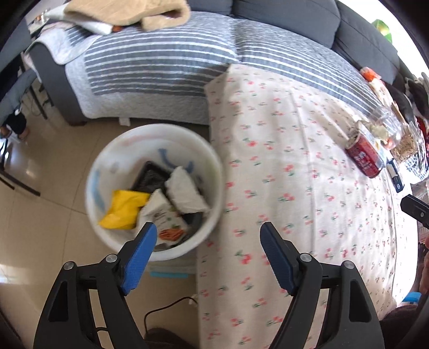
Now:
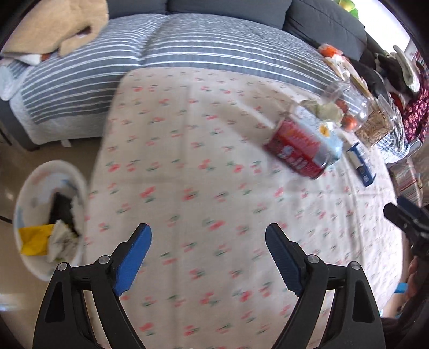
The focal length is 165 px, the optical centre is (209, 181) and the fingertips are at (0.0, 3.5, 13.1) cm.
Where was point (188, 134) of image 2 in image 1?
[304, 130]
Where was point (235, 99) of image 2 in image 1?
[322, 111]
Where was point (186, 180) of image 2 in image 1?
[312, 164]
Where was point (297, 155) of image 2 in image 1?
[367, 159]
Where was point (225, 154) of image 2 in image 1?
[327, 150]
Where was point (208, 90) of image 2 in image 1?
[303, 99]
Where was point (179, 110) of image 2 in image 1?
[292, 110]
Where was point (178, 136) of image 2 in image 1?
[298, 130]
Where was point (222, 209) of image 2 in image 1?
[332, 188]
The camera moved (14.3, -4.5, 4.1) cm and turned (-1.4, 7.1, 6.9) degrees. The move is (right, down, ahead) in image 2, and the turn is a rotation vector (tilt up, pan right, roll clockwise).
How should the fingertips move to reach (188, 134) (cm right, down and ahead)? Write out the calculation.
Match in image 1: (304, 130)
Lens distortion: too large to triangulate
Estimated depth ≈ 20.6 cm
Right of the camera ≈ -2.8 cm
Down from the camera ≈ -6.1 cm
Offset = (right, down, depth) - fingertips = (-2.8, -6.1, 20.6) - (0.0, 3.5, 13.1) = (-2.8, -9.6, 7.5) cm
Between the fingers? no
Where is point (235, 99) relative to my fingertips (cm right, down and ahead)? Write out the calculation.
Match in image 1: (322, 111)
Lens distortion: too large to triangulate
Estimated depth ≈ 24.9 cm
Right of the camera ≈ 4.3 cm
Down from the camera ≈ -13.8 cm
Offset = (right, down, depth) - fingertips = (4.3, -13.8, 24.9) - (0.0, 3.5, 13.1) = (4.3, -17.3, 11.8) cm
Between the fingers? no
